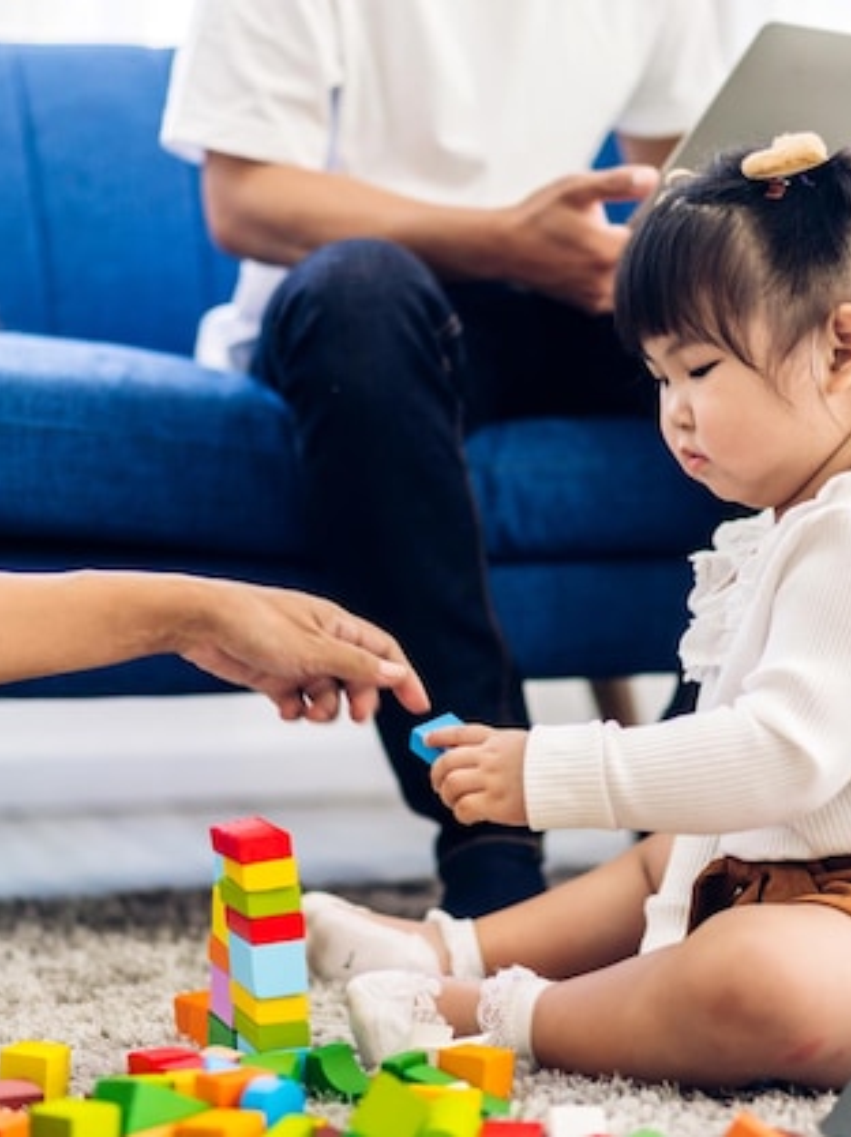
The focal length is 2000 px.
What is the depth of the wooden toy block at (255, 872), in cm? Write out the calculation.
Edge pixels: (221, 875), (299, 874)
Actual span ≈ 4.1 cm
Span in pixels = √((299 − 221)² + (875 − 874)²) = 78 px
Distance from the camera = focal length × actual span ÷ span in pixels = 2000 × 4.1 ÷ 78 = 105.1 cm
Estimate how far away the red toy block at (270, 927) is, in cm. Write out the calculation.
Edge pixels: (226, 924), (305, 929)
Actual span ≈ 4.1 cm
Span in pixels = √((305 − 226)² + (929 − 924)²) = 79 px
Distance from the camera = focal length × actual span ÷ span in pixels = 2000 × 4.1 ÷ 79 = 103.8 cm
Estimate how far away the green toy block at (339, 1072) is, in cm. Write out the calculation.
Edge pixels: (301, 1076), (369, 1076)
Actual span ≈ 3.5 cm
Span in pixels = 369 − 301 = 68 px
Distance from the camera = focal length × actual span ÷ span in pixels = 2000 × 3.5 ÷ 68 = 102.9 cm
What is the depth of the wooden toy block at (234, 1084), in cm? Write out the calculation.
Edge pixels: (199, 1073), (265, 1073)
Actual span ≈ 3.1 cm
Span in pixels = 265 − 199 = 66 px
Distance from the camera = focal length × actual span ÷ span in pixels = 2000 × 3.1 ÷ 66 = 93.9 cm
